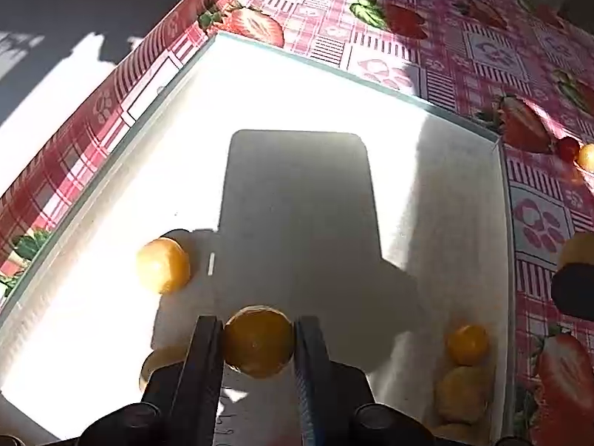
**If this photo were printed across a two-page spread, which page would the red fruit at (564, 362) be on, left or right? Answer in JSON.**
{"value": "right"}

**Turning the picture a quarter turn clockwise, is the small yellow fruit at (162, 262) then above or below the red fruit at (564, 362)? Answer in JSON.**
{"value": "above"}

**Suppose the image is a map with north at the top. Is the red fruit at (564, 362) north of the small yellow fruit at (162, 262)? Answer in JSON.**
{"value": "no"}

